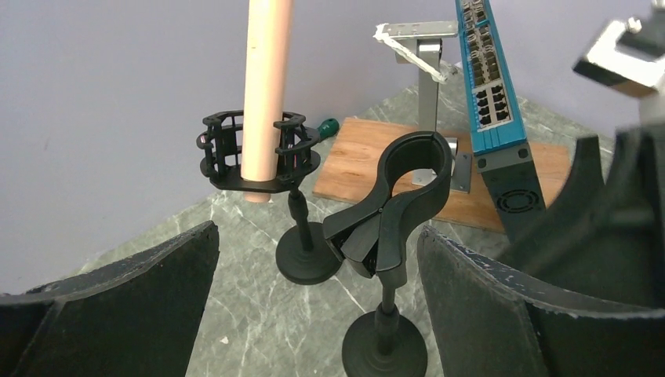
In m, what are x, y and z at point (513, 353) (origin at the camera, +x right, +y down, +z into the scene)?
(0.039, 0.035, 0.072)

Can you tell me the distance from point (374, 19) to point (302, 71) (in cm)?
18.0

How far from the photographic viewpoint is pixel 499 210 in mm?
340

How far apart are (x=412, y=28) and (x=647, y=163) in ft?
1.26

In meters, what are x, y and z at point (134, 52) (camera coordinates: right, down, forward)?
(-0.267, -0.187, 0.454)

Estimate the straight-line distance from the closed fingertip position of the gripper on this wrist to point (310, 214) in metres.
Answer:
0.46

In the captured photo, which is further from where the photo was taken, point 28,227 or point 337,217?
point 28,227

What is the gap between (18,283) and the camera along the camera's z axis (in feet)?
1.75

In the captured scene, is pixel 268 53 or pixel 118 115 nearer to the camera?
pixel 268 53

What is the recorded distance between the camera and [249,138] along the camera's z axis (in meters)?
0.28

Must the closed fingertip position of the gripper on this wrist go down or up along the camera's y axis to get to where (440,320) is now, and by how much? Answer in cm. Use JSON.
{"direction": "down", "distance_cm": 2.8}

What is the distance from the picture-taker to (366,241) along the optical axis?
0.20m

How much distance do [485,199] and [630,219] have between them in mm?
457

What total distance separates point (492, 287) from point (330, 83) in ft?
2.14

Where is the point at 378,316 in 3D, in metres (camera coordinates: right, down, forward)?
(0.046, 0.125, 0.335)

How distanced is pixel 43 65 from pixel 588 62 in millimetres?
546

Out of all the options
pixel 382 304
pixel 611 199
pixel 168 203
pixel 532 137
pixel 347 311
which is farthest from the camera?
pixel 532 137

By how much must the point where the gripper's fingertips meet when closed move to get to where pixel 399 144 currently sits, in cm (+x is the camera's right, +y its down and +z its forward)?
(5.0, -4.8, 7.0)

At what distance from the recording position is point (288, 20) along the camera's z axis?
264 millimetres

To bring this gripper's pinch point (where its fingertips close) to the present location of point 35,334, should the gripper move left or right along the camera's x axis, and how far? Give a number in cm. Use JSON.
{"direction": "left", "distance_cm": 4.3}

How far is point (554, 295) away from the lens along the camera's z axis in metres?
0.07

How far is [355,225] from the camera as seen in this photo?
7.91 inches

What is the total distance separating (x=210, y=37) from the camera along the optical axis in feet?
1.64

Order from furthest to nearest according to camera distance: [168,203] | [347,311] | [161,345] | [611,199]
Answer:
[168,203], [347,311], [611,199], [161,345]

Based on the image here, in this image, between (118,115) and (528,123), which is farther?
(528,123)

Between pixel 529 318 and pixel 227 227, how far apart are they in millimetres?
582

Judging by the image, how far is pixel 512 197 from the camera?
0.32 meters
